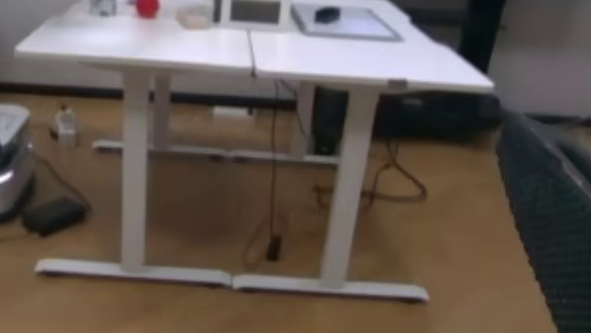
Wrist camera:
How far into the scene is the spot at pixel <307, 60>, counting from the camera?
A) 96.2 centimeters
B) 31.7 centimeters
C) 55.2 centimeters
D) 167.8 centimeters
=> D) 167.8 centimeters
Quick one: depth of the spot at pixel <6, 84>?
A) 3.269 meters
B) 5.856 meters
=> A) 3.269 meters
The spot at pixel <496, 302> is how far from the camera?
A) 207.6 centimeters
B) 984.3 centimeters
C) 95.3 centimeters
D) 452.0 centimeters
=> A) 207.6 centimeters
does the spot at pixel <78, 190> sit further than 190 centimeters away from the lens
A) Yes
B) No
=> A) Yes
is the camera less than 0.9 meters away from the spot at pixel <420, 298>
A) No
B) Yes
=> A) No
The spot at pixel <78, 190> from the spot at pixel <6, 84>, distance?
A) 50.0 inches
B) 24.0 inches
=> A) 50.0 inches
